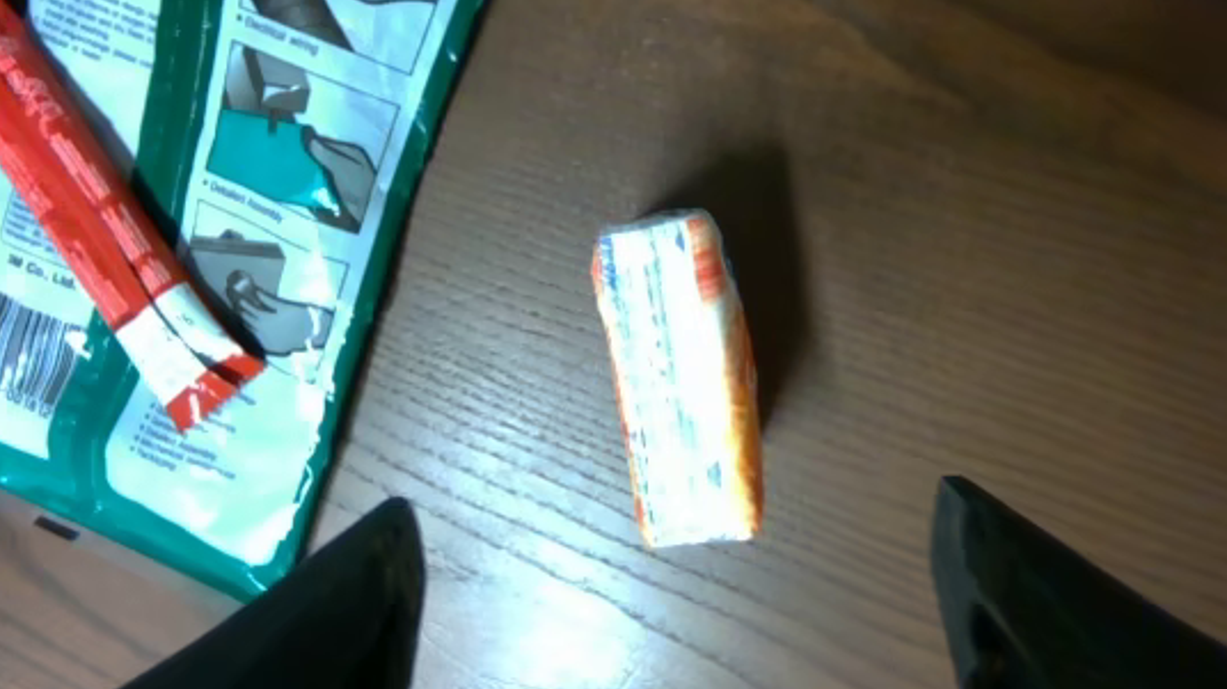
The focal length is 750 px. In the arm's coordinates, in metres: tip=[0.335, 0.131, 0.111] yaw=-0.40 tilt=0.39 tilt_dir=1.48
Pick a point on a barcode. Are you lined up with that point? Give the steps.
Barcode: pixel (17, 362)
Going straight down, the gripper lands at: (698, 420)
Gap right in the image ≈ -0.216 m
Gap up in the image ≈ -0.001 m
Image right, in the arm's axes = (cos(yaw), sin(yaw)) = (cos(-0.40), sin(-0.40)) = (0.921, -0.389)
Image up, in the arm's axes = (-sin(yaw), cos(yaw)) = (0.389, 0.921)
Move = gap right · image right + gap up · image up = -0.216 · (0.921, -0.389) + (-0.001) · (0.389, 0.921) = (-0.199, 0.083) m
New position = tip + move = (0.335, 0.131) + (-0.199, 0.083) = (0.136, 0.214) m
Distance to move = √((-0.199)² + 0.083²) = 0.216 m
Lined up (within 0.02 m)? 0.216 ≥ 0.02, so no
